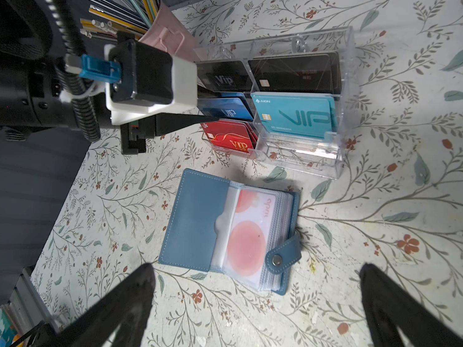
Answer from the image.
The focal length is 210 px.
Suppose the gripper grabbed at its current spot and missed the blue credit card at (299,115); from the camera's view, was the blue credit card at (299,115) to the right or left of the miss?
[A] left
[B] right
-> [B] right
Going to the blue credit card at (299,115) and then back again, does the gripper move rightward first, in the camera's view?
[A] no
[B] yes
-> [B] yes
